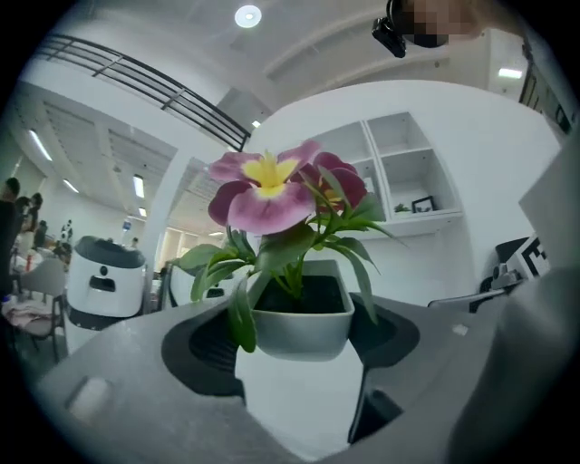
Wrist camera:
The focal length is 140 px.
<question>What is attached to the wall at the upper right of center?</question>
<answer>It is a white shelving unit with open compartments.</answer>
<question>ok so the point at x=266, y=121 and the pot at x=301, y=318, which one is further away from the camera in this shot</question>
<answer>The point at x=266, y=121.</answer>
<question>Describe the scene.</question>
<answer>A gripper is positioned around a pale pot holding a plant with purple and yellow flowers and green leaves. Behind it is a bright white indoor space with wall shelves, a dark railing high on the left and ceiling lights. A white and black machine and some people are visible on the left side.</answer>
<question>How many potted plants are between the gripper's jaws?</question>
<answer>There is one potted plant between the jaws.</answer>
